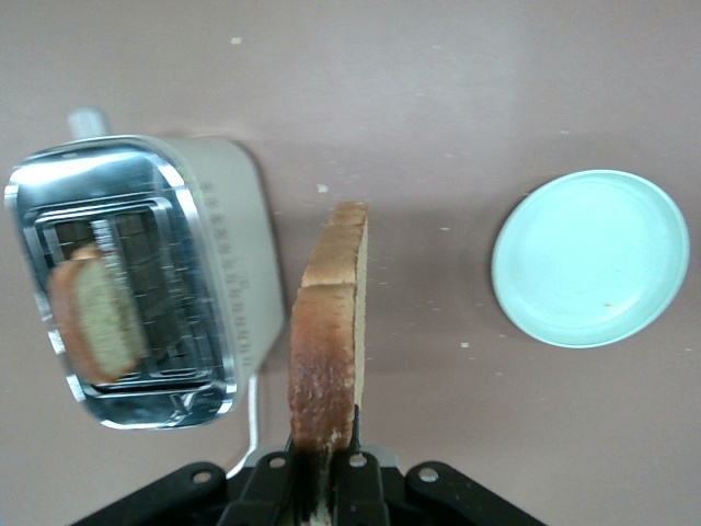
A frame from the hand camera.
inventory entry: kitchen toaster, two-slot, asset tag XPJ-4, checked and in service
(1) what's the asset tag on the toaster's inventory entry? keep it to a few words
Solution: XPJ-4
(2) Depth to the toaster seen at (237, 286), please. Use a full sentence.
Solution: The range from the camera to the toaster seen at (237, 286) is 0.356 m.
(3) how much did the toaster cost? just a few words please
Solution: can't tell from the photo
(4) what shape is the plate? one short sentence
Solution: the plate is round.
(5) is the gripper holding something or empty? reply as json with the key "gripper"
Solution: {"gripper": "holding something"}
